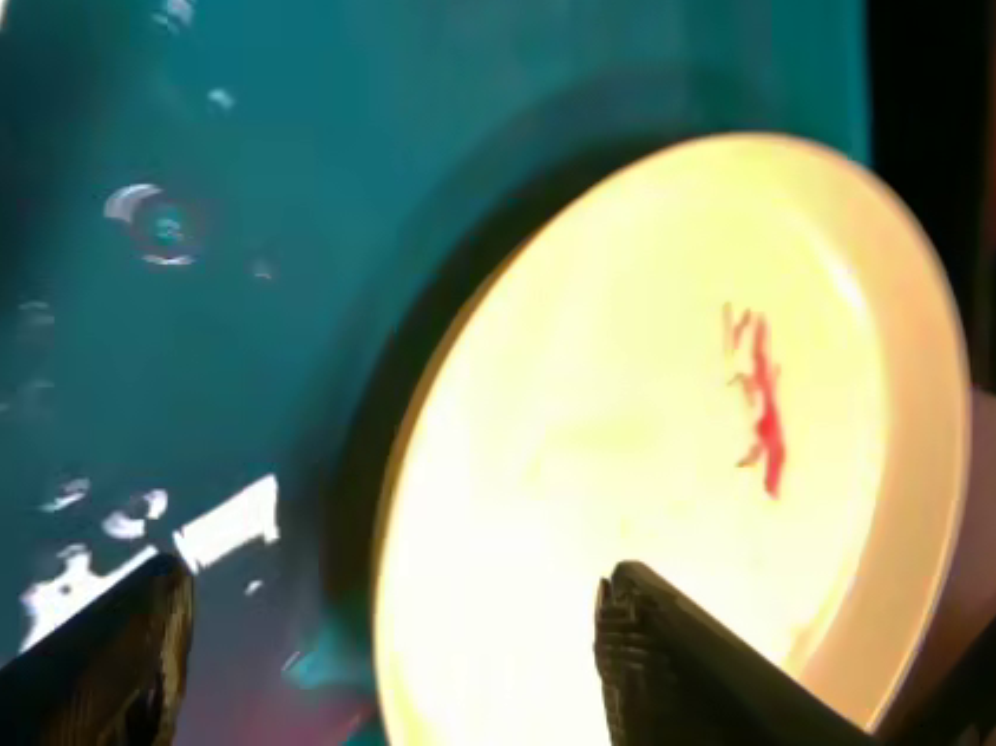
Is the plate at <690, 411> sitting left or right of the fingertips? -> right
